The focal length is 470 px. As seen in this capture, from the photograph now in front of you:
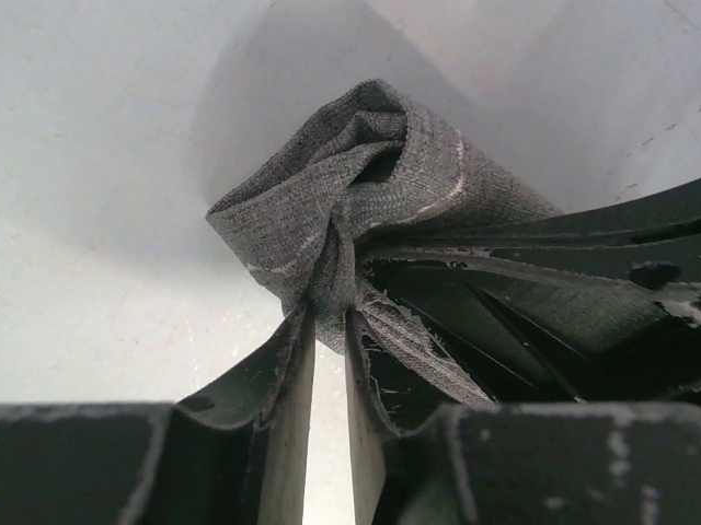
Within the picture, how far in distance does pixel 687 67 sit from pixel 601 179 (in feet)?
0.167

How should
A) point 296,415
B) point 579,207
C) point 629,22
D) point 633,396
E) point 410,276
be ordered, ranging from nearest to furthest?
point 296,415, point 633,396, point 410,276, point 629,22, point 579,207

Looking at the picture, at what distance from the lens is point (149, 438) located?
32mm

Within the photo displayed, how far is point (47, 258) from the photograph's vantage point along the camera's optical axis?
0.449ft

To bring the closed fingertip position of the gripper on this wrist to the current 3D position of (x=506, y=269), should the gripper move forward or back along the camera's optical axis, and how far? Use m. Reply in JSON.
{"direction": "back", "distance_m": 0.022}

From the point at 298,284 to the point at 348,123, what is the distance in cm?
5.0

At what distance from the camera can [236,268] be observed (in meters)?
0.157

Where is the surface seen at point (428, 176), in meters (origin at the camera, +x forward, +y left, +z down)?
(0.124, -0.020, -0.022)

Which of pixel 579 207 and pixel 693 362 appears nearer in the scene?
pixel 693 362

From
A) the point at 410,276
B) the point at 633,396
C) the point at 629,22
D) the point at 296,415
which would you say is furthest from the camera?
the point at 629,22

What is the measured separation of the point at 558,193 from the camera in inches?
7.36

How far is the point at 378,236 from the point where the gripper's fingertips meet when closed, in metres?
0.031

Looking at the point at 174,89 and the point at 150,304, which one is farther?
the point at 150,304

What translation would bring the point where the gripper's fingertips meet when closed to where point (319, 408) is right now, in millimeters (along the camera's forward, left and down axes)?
(40, 5, 40)

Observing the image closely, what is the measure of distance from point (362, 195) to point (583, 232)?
5.9 centimetres

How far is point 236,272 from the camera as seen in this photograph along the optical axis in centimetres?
15.7

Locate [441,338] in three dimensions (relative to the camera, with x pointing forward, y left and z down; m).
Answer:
(0.152, -0.029, 0.024)

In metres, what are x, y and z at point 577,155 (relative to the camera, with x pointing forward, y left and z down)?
(0.184, -0.087, -0.041)

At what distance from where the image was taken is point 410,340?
156 mm

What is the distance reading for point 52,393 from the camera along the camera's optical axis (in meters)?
0.152

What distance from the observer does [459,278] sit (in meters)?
0.139

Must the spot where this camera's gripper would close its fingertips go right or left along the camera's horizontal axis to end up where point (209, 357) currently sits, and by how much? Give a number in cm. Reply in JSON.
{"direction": "left", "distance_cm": 4.2}

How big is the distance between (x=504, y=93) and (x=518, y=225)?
0.183ft

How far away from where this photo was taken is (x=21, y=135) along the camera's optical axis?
4.86 inches

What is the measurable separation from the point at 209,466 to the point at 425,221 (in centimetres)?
10.6

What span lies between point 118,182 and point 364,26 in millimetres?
87
